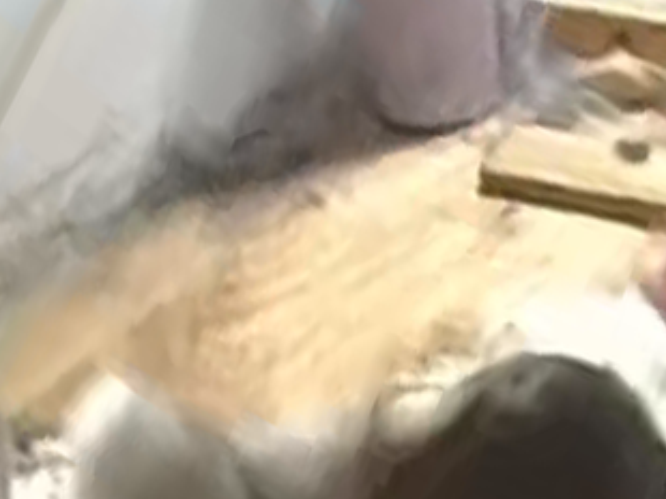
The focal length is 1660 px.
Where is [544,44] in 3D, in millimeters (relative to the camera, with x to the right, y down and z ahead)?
(99, -95, 765)

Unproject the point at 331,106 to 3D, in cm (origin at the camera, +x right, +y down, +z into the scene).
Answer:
(-0.1, -6.7, 78.0)

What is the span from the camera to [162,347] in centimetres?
63.3

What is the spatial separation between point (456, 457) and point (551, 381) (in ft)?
0.106

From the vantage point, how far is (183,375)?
2.048 feet

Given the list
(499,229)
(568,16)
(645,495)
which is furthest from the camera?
(568,16)

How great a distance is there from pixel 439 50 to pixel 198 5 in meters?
0.114

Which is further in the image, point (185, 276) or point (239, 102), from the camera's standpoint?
point (239, 102)

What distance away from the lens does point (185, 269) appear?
67.9cm

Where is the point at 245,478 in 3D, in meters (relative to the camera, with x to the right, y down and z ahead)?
(-0.024, 0.062, 0.460)

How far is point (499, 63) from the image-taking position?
763 mm

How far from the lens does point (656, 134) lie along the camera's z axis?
727mm

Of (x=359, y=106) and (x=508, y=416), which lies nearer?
(x=508, y=416)

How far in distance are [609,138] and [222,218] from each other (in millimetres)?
173

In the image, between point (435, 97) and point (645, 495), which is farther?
point (435, 97)

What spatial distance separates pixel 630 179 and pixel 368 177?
0.114 m

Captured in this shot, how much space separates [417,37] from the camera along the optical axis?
0.760 m

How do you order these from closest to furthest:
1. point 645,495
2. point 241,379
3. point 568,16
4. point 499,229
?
point 645,495
point 241,379
point 499,229
point 568,16

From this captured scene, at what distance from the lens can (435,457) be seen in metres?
0.447

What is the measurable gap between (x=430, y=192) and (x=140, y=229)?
0.125 meters

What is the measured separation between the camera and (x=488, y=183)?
70.6 centimetres

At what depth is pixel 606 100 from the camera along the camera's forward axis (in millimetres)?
755

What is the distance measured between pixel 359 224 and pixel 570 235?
0.290ft
